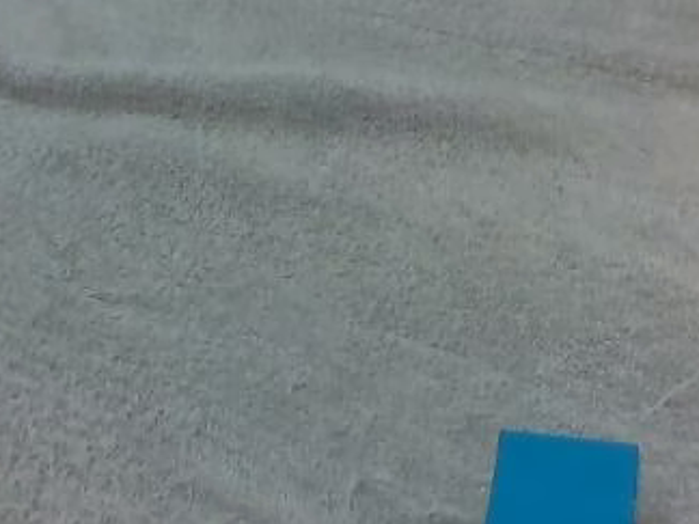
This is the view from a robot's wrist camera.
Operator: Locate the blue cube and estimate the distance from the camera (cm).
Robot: (559, 522), 35.4 centimetres
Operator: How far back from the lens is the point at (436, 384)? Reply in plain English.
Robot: Roughly 42.8 centimetres from the viewpoint.
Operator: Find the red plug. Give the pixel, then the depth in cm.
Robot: I can't see the red plug here.
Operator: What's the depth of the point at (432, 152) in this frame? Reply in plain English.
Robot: The point at (432, 152) sits about 50.9 centimetres away.
